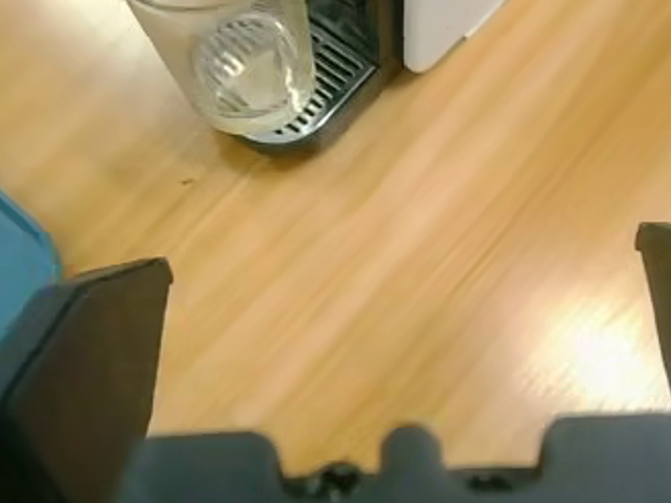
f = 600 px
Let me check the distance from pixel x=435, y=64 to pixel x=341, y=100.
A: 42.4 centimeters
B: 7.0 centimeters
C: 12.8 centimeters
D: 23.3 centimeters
B

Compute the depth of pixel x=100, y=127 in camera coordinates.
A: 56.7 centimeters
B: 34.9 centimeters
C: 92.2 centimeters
B

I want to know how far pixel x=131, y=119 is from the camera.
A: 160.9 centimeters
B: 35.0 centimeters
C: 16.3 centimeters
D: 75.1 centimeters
B

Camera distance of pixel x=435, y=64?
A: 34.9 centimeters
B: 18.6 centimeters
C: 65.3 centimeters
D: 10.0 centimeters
A

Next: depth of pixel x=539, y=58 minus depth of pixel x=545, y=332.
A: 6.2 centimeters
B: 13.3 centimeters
A

